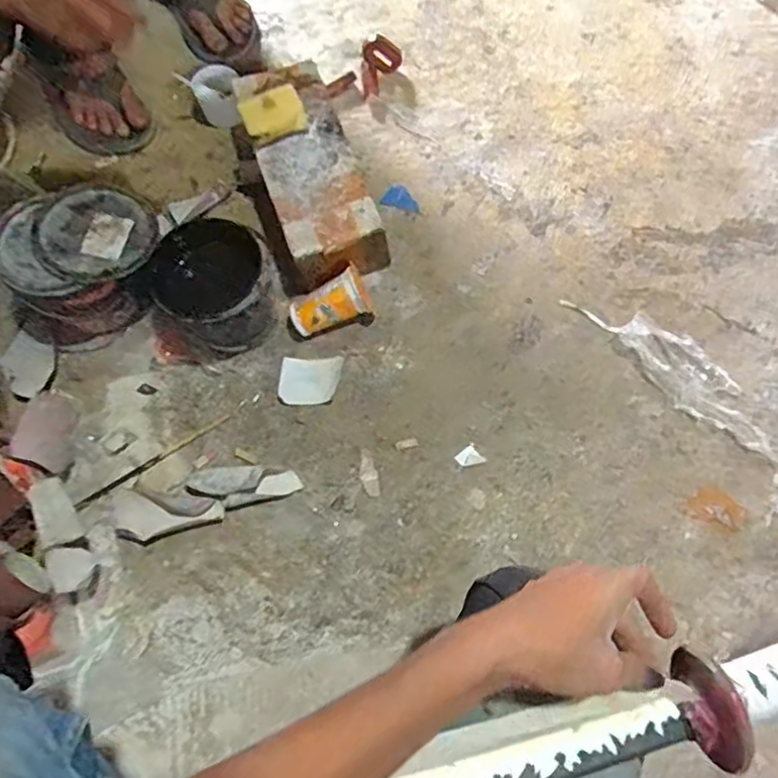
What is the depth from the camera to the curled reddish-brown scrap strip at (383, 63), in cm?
92.6
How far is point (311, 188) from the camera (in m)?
0.75
